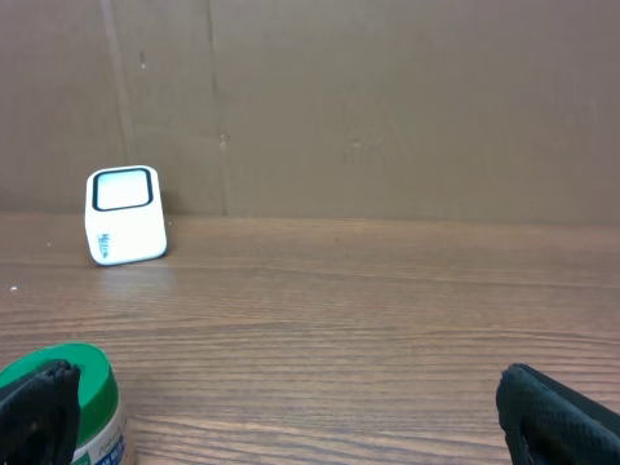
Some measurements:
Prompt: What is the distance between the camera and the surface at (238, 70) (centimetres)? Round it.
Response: 56 centimetres

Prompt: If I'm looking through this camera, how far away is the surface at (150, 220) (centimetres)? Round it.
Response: 50 centimetres

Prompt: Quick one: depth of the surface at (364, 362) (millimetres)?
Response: 362 millimetres

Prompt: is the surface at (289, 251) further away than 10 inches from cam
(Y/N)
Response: Y

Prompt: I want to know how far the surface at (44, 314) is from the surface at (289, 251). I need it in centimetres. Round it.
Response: 28 centimetres

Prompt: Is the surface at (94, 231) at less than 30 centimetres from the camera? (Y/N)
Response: N

